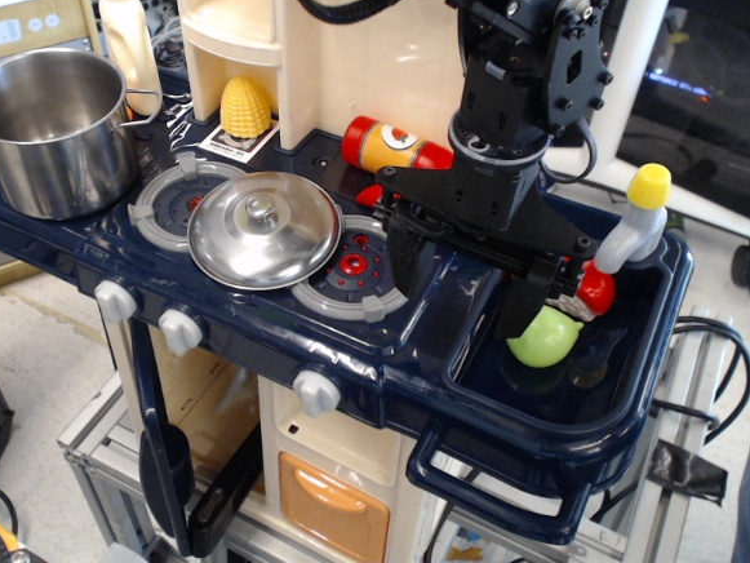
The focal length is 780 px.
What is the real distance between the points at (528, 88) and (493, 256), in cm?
9.9
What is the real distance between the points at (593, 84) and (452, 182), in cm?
6.9
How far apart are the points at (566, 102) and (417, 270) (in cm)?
13.7
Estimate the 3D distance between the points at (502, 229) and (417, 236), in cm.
4.5
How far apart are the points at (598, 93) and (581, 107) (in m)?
0.010
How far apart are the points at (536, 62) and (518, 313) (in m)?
0.123
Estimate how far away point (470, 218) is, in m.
0.341
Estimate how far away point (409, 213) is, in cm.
36.4
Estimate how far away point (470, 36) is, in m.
0.295
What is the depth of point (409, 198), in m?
0.367
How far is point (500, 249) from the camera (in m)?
0.356
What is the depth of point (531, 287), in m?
0.346
